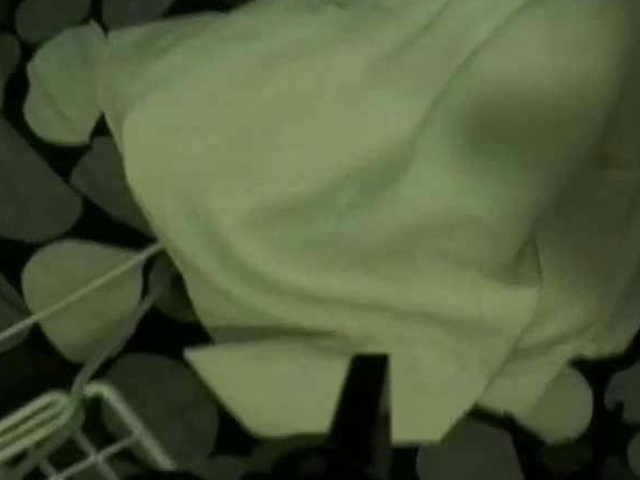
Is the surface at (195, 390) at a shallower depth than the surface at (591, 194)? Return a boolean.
false
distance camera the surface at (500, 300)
43.7 cm
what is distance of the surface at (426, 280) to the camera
44.3 cm
